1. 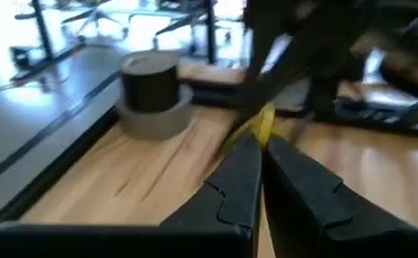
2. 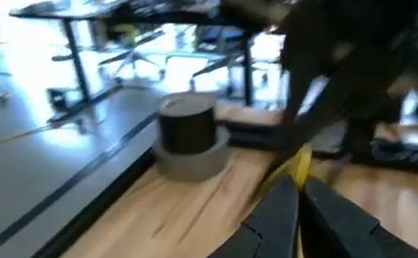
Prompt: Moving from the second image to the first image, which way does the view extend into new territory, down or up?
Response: down

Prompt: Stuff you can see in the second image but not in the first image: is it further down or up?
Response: up

